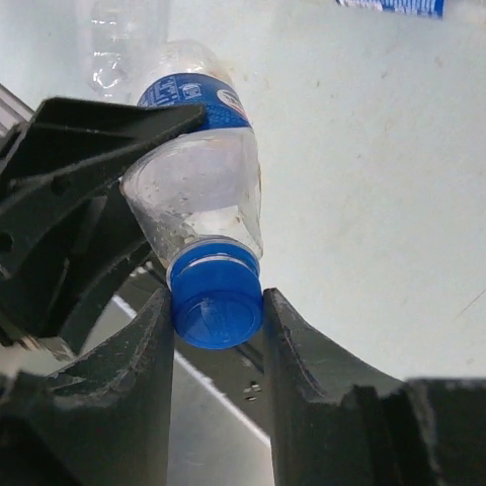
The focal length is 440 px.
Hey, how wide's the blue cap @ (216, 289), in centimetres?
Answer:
3
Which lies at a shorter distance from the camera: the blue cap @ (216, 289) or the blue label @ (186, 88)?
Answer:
blue cap
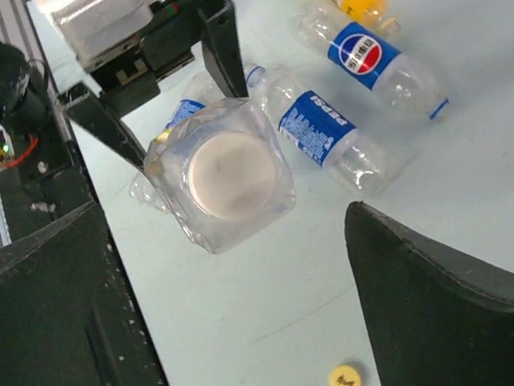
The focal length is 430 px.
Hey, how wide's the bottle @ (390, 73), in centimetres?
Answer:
6
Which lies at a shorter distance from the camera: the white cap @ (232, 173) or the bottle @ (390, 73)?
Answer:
white cap
